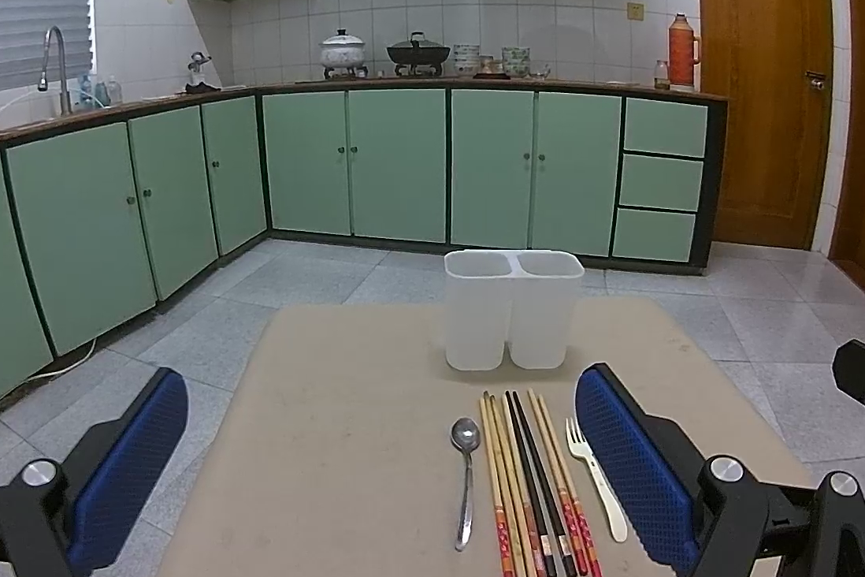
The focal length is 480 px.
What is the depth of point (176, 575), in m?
0.268
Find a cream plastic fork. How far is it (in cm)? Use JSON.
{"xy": [615, 523], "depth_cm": 30.2}
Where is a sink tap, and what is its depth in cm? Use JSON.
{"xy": [64, 97], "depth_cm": 159.9}
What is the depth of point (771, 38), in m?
1.740
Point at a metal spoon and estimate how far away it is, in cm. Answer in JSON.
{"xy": [466, 435], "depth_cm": 42.2}
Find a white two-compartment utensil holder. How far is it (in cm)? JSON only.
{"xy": [514, 299], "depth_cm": 49.8}
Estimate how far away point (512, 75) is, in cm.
194.4
